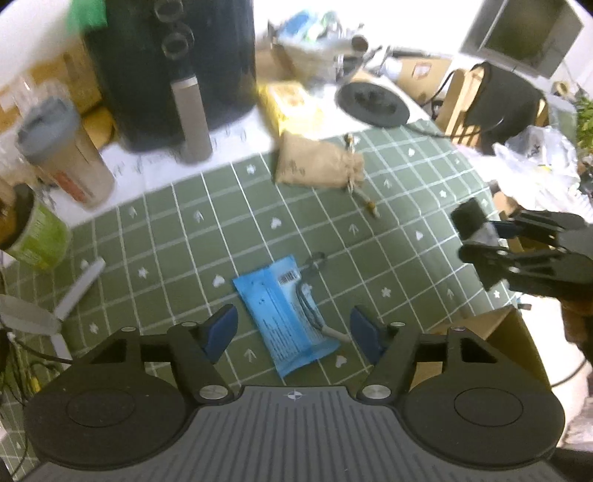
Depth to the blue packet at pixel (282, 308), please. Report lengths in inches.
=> 12.4 in
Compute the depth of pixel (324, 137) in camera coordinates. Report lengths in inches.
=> 17.5 in
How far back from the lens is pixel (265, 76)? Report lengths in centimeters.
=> 49.6 cm
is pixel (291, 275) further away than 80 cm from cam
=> no
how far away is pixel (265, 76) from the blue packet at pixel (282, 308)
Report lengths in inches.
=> 18.4 in
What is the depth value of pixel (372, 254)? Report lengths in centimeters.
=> 36.8 cm
